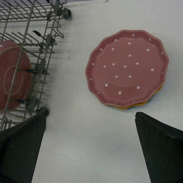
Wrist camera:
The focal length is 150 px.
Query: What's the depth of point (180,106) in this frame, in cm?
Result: about 34.3 cm
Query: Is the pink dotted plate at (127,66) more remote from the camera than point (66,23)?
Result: no
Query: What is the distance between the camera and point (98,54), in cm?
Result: about 39.4 cm
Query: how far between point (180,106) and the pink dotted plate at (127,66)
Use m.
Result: about 0.153 m
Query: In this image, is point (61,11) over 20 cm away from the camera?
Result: yes
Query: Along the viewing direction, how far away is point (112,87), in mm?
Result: about 354 mm
